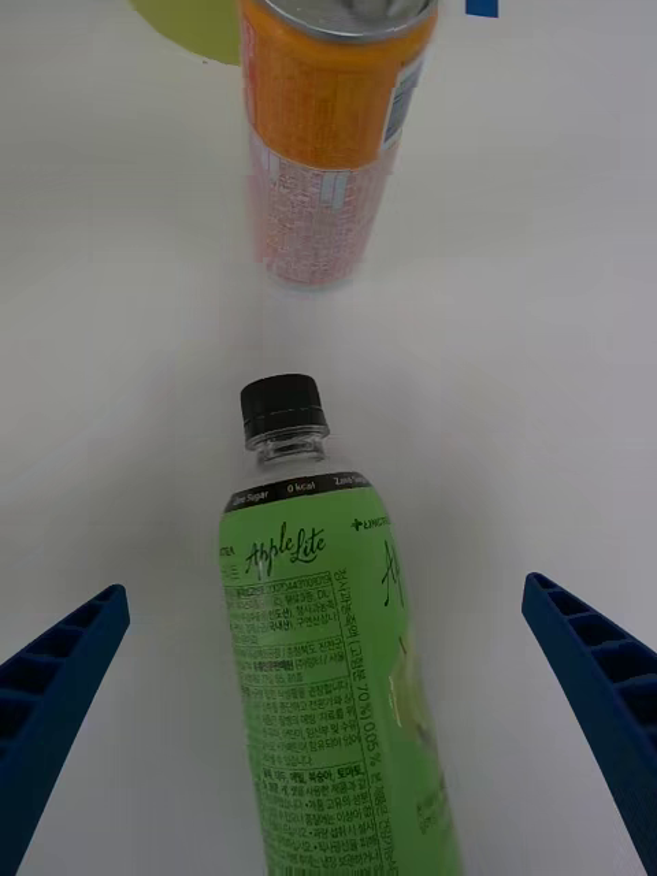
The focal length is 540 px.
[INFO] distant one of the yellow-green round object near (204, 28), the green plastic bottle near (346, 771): yellow-green round object
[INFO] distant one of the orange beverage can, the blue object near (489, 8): blue object
